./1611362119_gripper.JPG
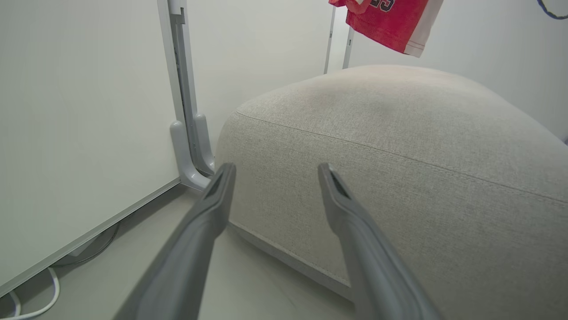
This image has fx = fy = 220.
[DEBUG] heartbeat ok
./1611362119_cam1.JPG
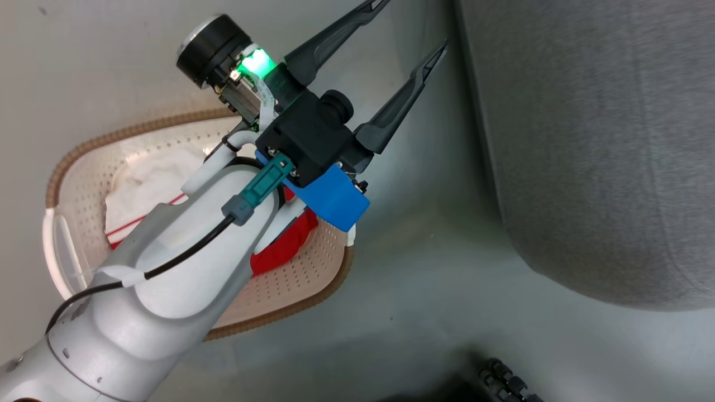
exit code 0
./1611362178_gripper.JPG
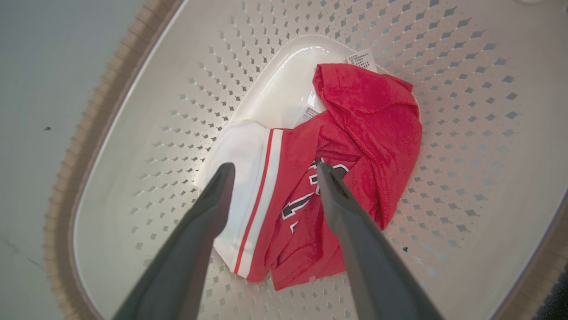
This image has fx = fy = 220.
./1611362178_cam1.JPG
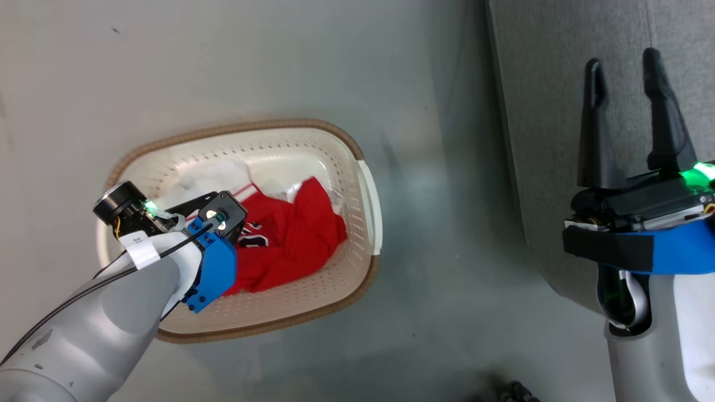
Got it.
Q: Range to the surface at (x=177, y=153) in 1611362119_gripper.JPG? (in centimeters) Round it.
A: 61 cm
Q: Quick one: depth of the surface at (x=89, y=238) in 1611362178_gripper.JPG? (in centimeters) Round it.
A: 13 cm
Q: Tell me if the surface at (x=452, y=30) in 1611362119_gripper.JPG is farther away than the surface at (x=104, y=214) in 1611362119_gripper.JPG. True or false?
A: true
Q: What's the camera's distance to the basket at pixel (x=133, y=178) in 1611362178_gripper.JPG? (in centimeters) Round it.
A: 16 cm
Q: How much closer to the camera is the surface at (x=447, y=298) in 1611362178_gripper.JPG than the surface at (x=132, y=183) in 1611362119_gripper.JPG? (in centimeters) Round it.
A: 39 cm
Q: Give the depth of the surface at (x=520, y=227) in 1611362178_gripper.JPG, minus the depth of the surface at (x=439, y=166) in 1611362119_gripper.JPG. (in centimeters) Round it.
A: -13 cm
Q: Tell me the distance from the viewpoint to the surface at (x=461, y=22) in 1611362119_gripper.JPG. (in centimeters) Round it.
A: 91 cm
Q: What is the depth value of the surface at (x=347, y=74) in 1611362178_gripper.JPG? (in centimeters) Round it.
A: 22 cm
